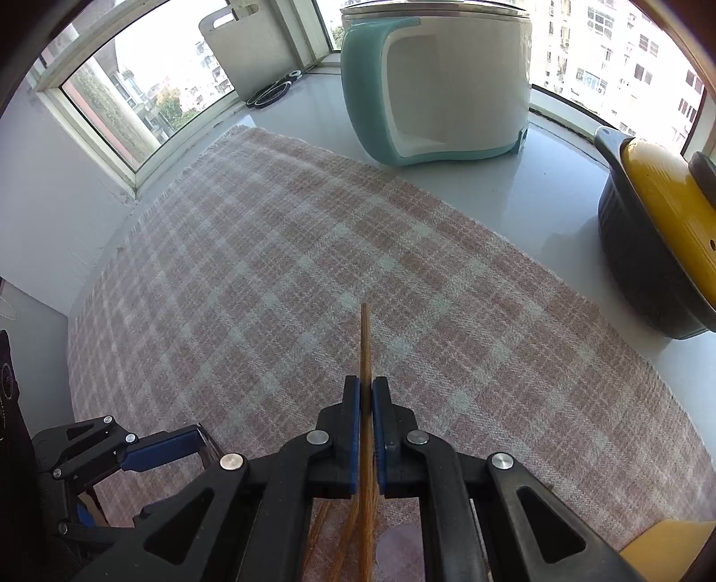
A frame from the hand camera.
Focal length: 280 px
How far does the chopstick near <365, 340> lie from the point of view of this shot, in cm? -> 15.4 cm
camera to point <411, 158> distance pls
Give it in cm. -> 19.9 cm
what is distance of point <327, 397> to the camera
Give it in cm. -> 16.4 cm
